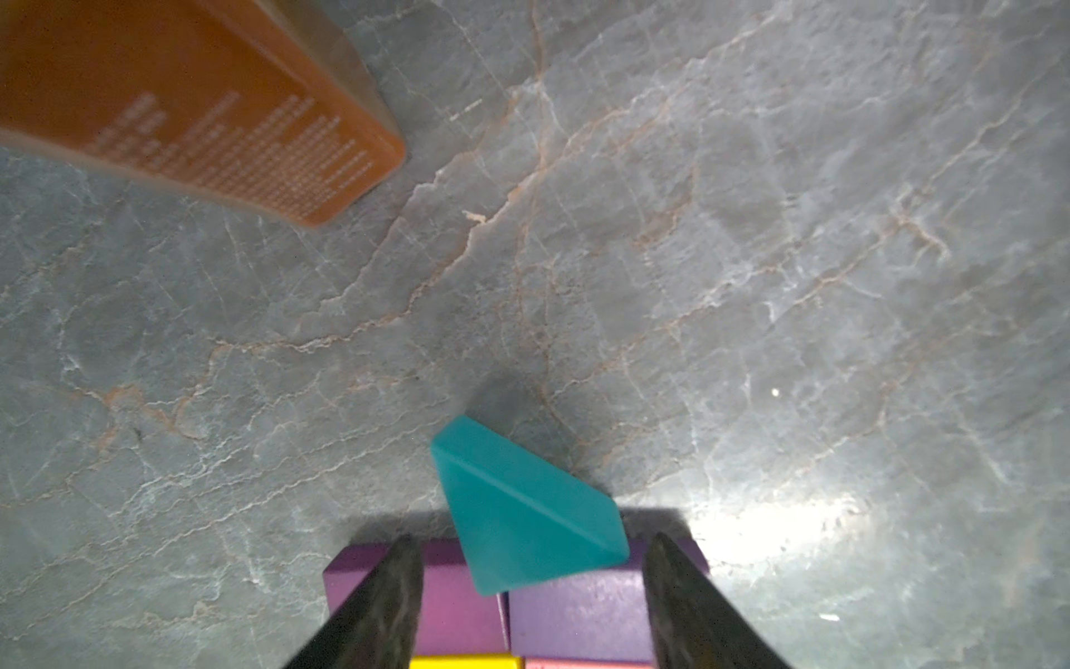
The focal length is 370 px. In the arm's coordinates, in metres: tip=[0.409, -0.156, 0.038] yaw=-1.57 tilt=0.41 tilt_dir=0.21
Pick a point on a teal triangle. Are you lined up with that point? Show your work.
Teal triangle: at (540, 528)
Where the gripper would land: (532, 543)
Error right in the image ≈ 0.003 m
Error up in the image ≈ 0.004 m
Image right, in the arm's axes = (cos(yaw), sin(yaw)) = (cos(-1.57), sin(-1.57)) = (0.001, -1.000)
Image up, in the arm's axes = (-sin(yaw), cos(yaw)) = (1.000, 0.001)
Move = error right × image right + error up × image up = 0.003 × (0.001, -1.000) + 0.004 × (1.000, 0.001) = (0.004, -0.003) m
New position = tip + move = (0.409, -0.156) + (0.004, -0.003) = (0.413, -0.159) m
Length of the move = √(0.004² + (-0.003)²) = 0.005 m
Lined up (within 0.02 m)? 0.005 < 0.02, so yes
